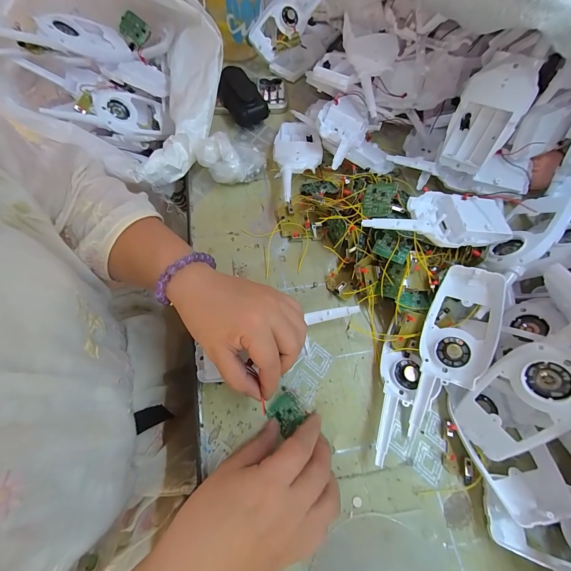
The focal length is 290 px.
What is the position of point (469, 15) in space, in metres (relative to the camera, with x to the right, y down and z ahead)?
(0.164, -0.241, 0.255)

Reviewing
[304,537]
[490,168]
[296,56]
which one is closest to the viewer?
[304,537]

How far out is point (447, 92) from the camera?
37.0cm

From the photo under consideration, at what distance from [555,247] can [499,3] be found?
8.55 inches

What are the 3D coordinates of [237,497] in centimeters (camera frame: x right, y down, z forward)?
(-3.1, 13.6, 18.4)

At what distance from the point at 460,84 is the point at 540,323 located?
30.1 centimetres

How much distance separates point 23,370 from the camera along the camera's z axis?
0.566 feet

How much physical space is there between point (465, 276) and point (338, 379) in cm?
16.5

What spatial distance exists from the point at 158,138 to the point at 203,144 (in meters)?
0.131

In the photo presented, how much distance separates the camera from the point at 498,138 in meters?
0.316

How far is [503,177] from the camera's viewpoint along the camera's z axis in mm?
346

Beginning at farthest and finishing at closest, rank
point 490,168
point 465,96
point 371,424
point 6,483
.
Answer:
1. point 490,168
2. point 465,96
3. point 371,424
4. point 6,483

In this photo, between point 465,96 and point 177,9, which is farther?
point 177,9

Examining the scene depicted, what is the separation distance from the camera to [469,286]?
0.287 m

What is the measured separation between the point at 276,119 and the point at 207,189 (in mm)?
173

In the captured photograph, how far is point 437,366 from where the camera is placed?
276 mm

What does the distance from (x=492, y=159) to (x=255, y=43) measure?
0.404 meters

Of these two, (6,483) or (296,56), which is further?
(296,56)

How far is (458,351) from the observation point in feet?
0.872

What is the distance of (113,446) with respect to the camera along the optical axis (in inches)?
9.15

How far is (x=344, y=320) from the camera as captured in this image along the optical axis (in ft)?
1.025

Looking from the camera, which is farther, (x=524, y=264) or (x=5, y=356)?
(x=524, y=264)

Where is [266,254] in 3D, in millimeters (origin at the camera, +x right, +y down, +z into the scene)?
(-23, -37, 343)
